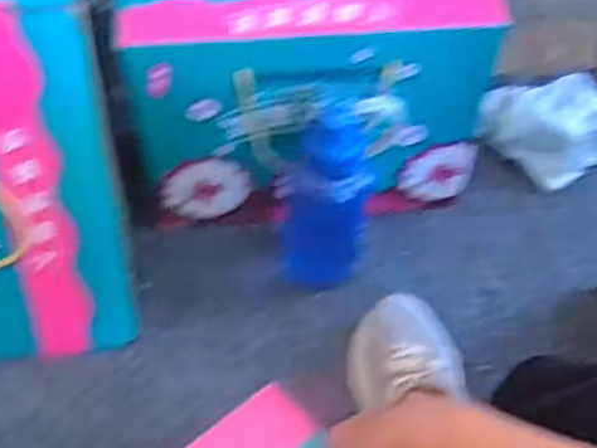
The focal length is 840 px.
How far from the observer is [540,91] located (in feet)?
3.37

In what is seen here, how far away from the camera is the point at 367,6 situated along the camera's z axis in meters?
0.76

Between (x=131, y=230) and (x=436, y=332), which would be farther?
(x=131, y=230)

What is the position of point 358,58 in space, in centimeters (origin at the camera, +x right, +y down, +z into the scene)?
(5.4, -14.5, 76.9)

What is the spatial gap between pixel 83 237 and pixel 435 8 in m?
0.38

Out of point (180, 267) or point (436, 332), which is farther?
point (180, 267)

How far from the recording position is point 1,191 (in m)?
0.78

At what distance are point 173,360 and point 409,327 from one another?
245 millimetres

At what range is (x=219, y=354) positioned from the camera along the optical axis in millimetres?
864

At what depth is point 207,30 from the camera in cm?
74.8

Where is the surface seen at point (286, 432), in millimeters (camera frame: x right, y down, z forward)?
(-7, 131, 515)

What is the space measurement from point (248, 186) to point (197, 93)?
150 mm

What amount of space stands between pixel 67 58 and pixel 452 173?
0.42m

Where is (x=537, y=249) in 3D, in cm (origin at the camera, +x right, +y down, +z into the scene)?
(27.9, 3.1, 97.2)

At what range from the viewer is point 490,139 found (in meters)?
1.01

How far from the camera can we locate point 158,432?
809mm

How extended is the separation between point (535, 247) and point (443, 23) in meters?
0.33

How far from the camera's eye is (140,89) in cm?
76.9

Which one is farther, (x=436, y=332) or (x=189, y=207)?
(x=189, y=207)

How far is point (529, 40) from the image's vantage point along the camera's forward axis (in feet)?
3.50

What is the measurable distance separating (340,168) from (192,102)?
14.7 cm
